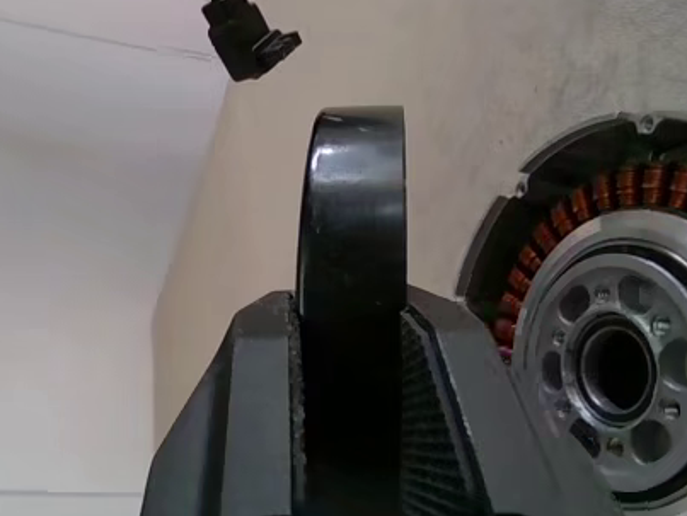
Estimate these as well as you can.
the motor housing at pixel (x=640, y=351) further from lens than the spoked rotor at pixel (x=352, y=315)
Yep.
